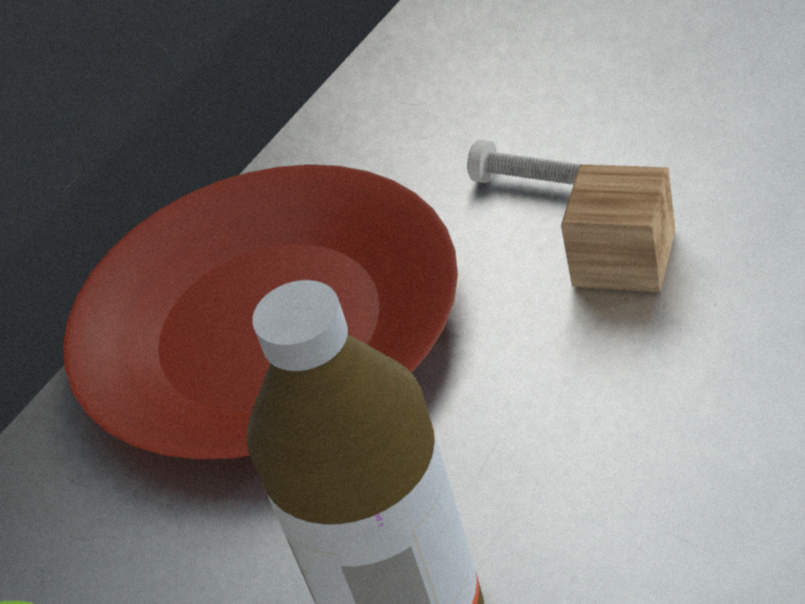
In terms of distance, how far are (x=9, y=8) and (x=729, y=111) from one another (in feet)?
1.449

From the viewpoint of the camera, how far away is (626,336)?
722 millimetres

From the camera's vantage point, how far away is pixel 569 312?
2.432 feet

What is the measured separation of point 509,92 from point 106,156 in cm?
31.3

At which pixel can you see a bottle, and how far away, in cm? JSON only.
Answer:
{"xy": [353, 462], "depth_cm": 52.2}

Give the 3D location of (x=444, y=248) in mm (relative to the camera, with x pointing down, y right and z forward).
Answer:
(-27, 21, 760)

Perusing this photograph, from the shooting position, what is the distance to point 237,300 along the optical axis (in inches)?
31.13

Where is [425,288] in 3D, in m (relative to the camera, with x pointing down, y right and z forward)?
(-0.007, 0.012, 0.752)

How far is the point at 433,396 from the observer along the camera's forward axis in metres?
0.721

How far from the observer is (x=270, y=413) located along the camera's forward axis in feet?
1.730

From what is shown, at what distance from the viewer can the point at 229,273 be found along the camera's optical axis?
807 mm

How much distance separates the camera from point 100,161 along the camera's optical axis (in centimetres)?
103.5

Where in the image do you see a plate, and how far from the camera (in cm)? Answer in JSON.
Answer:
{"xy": [206, 282], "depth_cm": 80.6}

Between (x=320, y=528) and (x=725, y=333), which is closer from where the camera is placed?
(x=320, y=528)

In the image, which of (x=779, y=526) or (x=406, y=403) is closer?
(x=406, y=403)

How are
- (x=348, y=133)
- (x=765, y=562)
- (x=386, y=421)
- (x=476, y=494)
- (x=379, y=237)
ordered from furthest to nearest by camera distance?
(x=348, y=133), (x=379, y=237), (x=476, y=494), (x=765, y=562), (x=386, y=421)

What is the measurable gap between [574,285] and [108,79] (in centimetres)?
41.7

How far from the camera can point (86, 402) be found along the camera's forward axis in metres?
0.734

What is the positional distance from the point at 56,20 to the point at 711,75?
41.6cm
